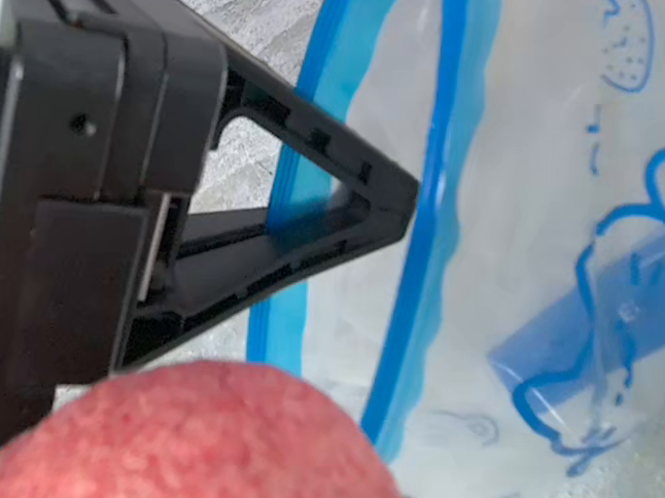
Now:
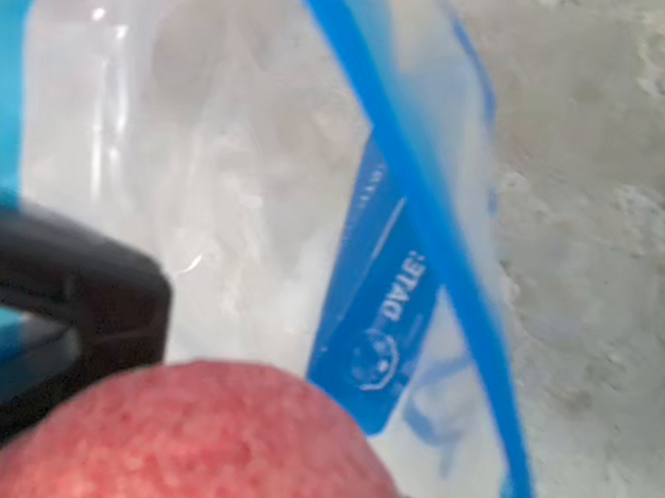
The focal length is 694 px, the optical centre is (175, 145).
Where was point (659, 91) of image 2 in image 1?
out of view
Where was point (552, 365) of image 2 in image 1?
out of view
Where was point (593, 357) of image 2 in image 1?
out of view
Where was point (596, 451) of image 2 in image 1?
out of view
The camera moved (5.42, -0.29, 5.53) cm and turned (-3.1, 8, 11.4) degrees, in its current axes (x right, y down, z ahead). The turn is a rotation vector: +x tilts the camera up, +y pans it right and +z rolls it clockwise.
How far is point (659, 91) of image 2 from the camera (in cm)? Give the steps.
In image 1: out of view, so can't triangulate
Depth: about 20.3 cm
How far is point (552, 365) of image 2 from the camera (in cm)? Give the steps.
In image 1: out of view, so can't triangulate
Depth: about 19.6 cm
